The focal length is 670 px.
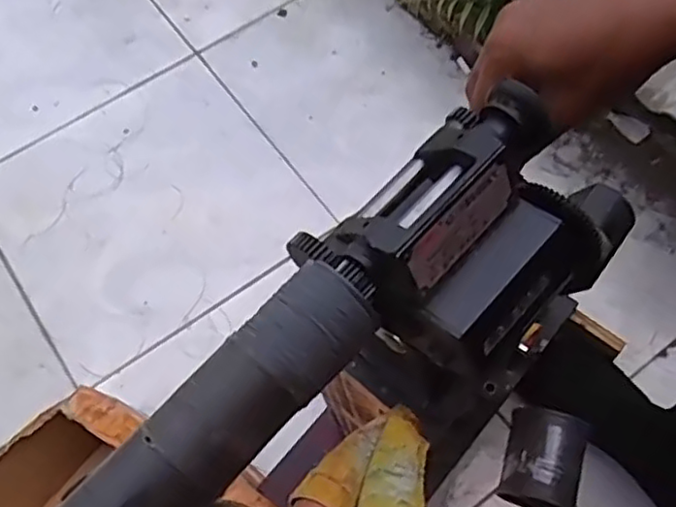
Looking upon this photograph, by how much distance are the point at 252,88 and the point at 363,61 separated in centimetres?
17.5

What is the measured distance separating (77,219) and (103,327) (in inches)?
6.78

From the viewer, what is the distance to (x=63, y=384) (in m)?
0.863

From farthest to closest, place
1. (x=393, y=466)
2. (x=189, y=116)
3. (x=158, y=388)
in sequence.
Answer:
(x=189, y=116), (x=158, y=388), (x=393, y=466)

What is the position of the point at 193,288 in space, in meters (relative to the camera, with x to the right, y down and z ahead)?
(-0.190, 0.047, 0.909)

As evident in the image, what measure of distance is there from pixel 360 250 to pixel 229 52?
86.6cm

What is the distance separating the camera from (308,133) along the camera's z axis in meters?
1.009

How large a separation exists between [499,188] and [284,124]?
732 millimetres

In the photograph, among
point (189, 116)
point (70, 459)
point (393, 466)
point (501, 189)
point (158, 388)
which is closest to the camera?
point (393, 466)

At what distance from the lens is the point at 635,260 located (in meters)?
0.891

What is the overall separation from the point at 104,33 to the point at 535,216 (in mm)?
984

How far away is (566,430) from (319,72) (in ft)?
2.655

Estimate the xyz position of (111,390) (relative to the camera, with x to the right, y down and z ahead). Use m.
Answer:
(-0.279, 0.169, 0.849)

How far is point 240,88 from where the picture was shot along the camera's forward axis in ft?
3.444

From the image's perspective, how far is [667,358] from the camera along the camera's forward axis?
2.708ft

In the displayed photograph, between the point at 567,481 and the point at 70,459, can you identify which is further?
the point at 70,459

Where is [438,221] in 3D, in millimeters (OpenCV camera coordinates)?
(44, -14, 294)

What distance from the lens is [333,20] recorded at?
3.585 ft

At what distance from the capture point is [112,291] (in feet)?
3.004

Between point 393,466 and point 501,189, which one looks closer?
point 393,466

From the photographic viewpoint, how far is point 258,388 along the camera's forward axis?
267 mm

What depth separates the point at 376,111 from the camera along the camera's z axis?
101.3 cm

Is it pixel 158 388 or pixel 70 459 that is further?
pixel 158 388
